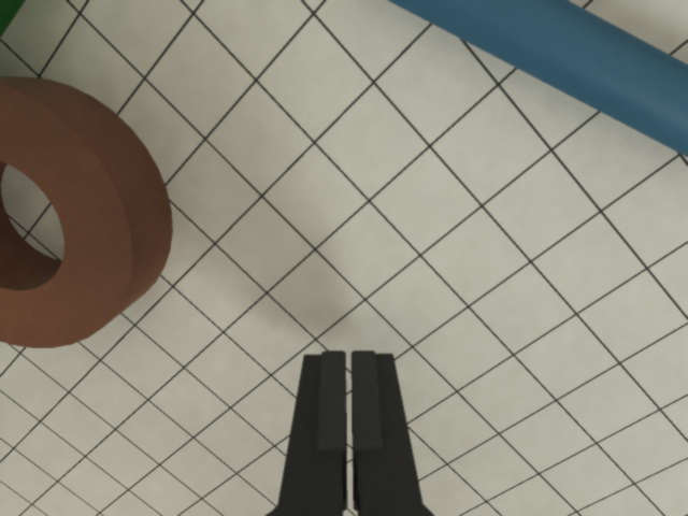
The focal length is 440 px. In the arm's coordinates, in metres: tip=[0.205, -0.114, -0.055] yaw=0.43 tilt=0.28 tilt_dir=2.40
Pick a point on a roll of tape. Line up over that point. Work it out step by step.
Roll of tape: at (91, 209)
Going straight down, the gripper lands at: (355, 346)
Error right in the image ~ -0.056 m
Error up in the image ~ 0.043 m
Image right, in the arm's axes = (cos(yaw), sin(yaw)) = (cos(0.43), sin(0.43)) = (0.909, 0.417)
Image up, in the arm's axes = (-sin(yaw), cos(yaw)) = (-0.417, 0.909)
Move = error right * image right + error up * image up = -0.056 * (0.909, 0.417) + 0.043 * (-0.417, 0.909) = (-0.069, 0.016) m
Target = tip + move = (0.205, -0.114) + (-0.069, 0.016) = (0.136, -0.098) m
Distance to move = sqrt((-0.069)**2 + 0.016**2) = 0.071 m
Lined up already (within 0.02 m)? 0.071 >= 0.02, so no
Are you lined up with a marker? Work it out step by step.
Marker: at (575, 58)
Going straight down, the gripper lands at: (355, 346)
Error right in the image ~ 0.042 m
Error up in the image ~ 0.071 m
Image right, in the arm's axes = (cos(yaw), sin(yaw)) = (cos(0.43), sin(0.43)) = (0.909, 0.417)
Image up, in the arm's axes = (-sin(yaw), cos(yaw)) = (-0.417, 0.909)
Move = error right * image right + error up * image up = 0.042 * (0.909, 0.417) + 0.071 * (-0.417, 0.909) = (0.009, 0.082) m
Target = tip + move = (0.205, -0.114) + (0.009, 0.082) = (0.214, -0.032) m
Distance to move = sqrt(0.009**2 + 0.082**2) = 0.082 m
Lined up (within 0.02 m)? 0.082 >= 0.02, so no
